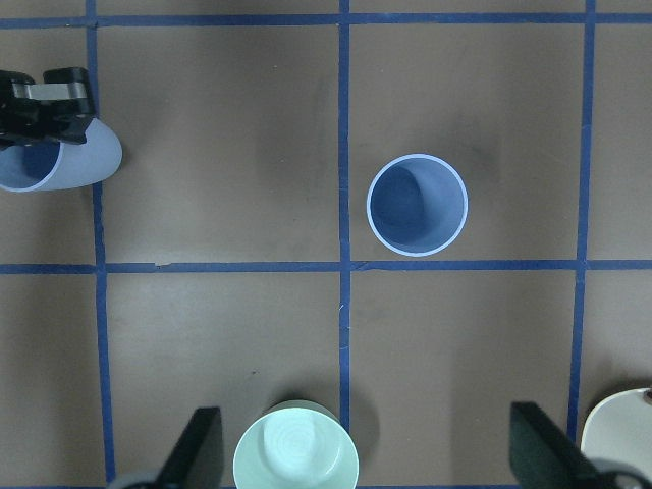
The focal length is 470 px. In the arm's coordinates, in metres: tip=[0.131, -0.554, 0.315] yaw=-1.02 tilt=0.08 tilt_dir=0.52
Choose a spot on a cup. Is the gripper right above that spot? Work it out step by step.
Cup: at (418, 201)
Spot straight below the gripper: (340, 291)
Gap right in the image ~ 0.078 m
Gap up in the image ~ 0.089 m
Image right, in the arm's axes = (cos(yaw), sin(yaw)) = (cos(-1.02), sin(-1.02)) = (0.523, -0.852)
Image up, in the arm's axes = (-sin(yaw), cos(yaw)) = (0.852, 0.523)
Move = gap right * image right + gap up * image up = 0.078 * (0.523, -0.852) + 0.089 * (0.852, 0.523) = (0.117, -0.020) m
Goal = tip + move = (0.131, -0.554) + (0.117, -0.020) = (0.248, -0.574) m
Length of the move = sqrt(0.117**2 + (-0.020)**2) = 0.119 m
Lined up (within 0.02 m)? 0.119 >= 0.02, so no
